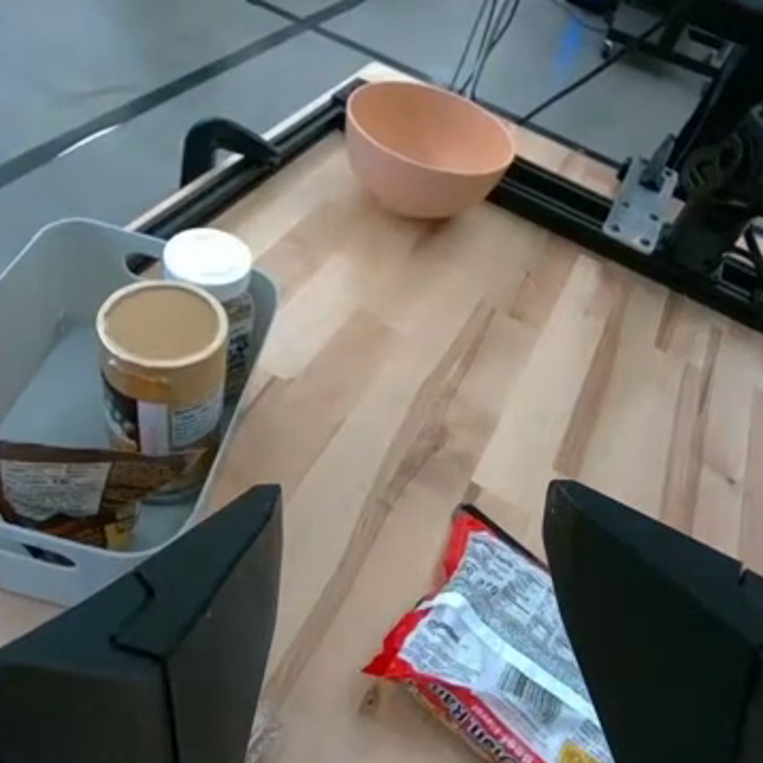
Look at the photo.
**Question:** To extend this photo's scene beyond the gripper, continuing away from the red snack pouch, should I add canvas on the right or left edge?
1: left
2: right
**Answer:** 1

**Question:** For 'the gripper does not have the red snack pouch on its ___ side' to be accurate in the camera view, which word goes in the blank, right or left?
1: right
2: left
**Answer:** 2

